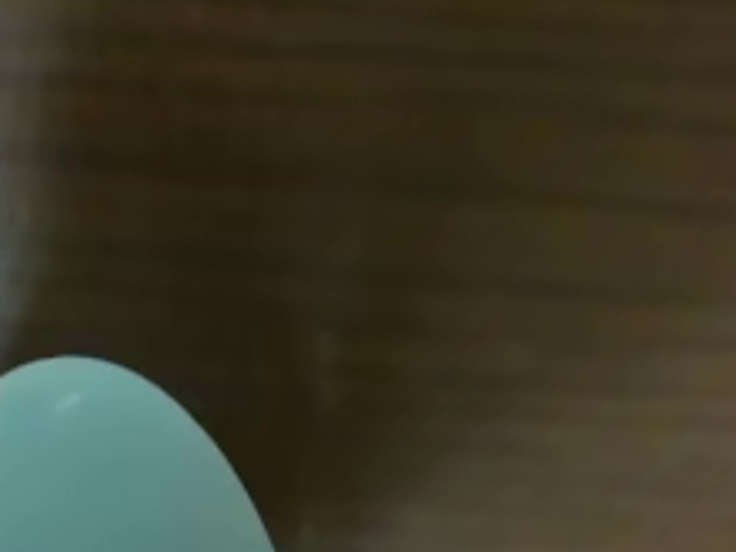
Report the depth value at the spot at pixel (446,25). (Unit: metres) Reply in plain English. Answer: From the lens, the spot at pixel (446,25) is about 0.088m away.
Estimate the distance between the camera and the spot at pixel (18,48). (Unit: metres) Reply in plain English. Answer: From where the picture was taken, the spot at pixel (18,48) is about 0.082m away.
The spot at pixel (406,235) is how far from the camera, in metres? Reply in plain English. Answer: Seen from the camera, the spot at pixel (406,235) lies at a depth of 0.095m.
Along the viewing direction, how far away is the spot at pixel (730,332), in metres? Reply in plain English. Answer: Along the camera's viewing axis, the spot at pixel (730,332) is 0.105m out.
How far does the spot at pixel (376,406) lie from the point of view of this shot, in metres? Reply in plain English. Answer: The camera sees the spot at pixel (376,406) at a depth of 0.101m.
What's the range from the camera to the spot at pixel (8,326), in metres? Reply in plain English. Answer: The camera's distance to the spot at pixel (8,326) comes out to 0.091m.
